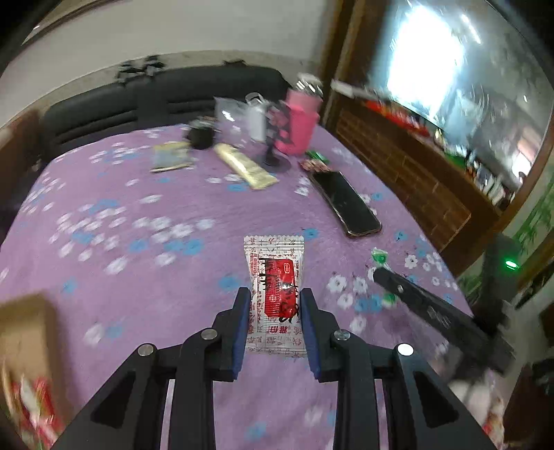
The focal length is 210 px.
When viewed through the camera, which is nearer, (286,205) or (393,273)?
(393,273)

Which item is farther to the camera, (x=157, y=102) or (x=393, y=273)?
(x=157, y=102)

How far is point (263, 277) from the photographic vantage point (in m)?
0.105

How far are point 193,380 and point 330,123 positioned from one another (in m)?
1.506

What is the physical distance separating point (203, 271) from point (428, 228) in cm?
92.1

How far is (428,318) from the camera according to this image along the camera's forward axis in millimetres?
122

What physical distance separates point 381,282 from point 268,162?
1.022ft

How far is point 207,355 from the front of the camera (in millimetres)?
64

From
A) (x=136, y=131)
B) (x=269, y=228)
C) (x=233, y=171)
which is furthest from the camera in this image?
(x=136, y=131)

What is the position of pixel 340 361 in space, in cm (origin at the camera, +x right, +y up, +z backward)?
(2.3, -4.2, -6.1)

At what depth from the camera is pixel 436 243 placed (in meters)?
0.727

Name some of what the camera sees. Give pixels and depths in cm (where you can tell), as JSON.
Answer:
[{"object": "purple flowered tablecloth", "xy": [139, 194], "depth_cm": 29.8}, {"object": "candy", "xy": [380, 258]}, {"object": "cardboard box", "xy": [24, 333]}]

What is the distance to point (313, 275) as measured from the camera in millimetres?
260

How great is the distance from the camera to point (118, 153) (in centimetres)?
37.1

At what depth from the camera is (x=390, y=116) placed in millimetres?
733

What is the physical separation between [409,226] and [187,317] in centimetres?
39.2

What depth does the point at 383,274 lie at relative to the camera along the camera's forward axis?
198mm

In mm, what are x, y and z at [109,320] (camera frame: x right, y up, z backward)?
(-181, -90, -171)
